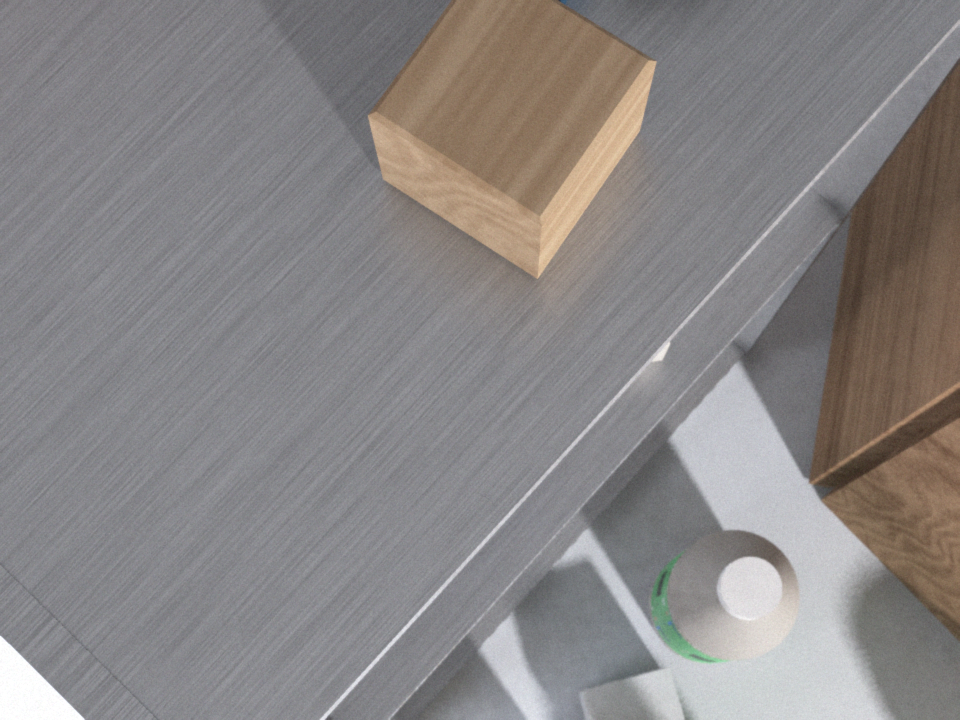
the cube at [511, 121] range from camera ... 34cm
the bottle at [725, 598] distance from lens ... 75cm
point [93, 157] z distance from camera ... 39cm
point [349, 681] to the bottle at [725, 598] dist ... 42cm
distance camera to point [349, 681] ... 36cm
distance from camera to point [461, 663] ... 91cm
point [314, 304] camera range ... 38cm
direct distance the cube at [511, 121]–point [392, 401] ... 8cm
